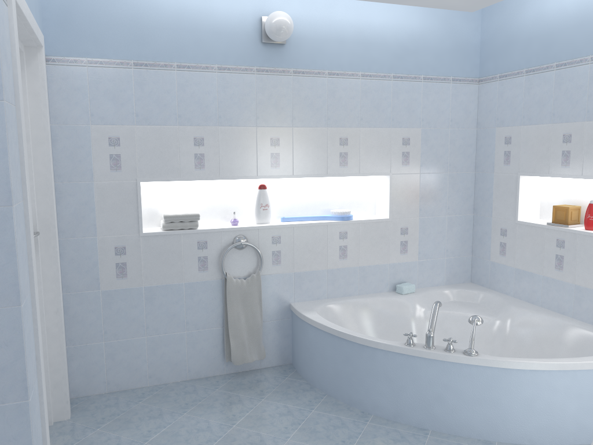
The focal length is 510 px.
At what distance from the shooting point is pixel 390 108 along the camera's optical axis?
3694 millimetres

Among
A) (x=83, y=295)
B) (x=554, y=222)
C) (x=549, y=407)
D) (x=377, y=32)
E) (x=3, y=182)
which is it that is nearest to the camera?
(x=3, y=182)

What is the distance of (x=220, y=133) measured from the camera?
3295 mm

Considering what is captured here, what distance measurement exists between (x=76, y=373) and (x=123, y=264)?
73 cm

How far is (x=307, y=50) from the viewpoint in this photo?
3426 millimetres

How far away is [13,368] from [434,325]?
202 centimetres

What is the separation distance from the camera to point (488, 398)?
8.70ft

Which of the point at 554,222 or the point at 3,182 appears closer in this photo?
the point at 3,182

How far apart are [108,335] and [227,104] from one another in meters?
1.63

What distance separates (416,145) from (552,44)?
1.08 meters

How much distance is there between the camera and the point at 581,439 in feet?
8.65

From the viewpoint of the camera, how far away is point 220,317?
136 inches

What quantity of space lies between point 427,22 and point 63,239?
9.43 feet

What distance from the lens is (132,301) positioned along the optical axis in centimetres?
324

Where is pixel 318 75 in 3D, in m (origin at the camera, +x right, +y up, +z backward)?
(0.15, 0.99, -3.47)

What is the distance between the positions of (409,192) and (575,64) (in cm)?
133

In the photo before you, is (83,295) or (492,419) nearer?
(492,419)

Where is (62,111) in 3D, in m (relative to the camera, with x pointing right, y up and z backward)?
(-1.35, 0.64, -2.96)

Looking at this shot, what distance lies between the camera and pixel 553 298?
3370mm

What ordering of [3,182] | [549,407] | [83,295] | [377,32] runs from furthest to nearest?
[377,32] → [83,295] → [549,407] → [3,182]

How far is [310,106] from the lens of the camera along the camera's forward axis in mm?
3483

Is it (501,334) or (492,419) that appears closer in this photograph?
(492,419)

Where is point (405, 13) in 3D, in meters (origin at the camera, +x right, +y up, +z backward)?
(0.77, 1.48, -3.64)
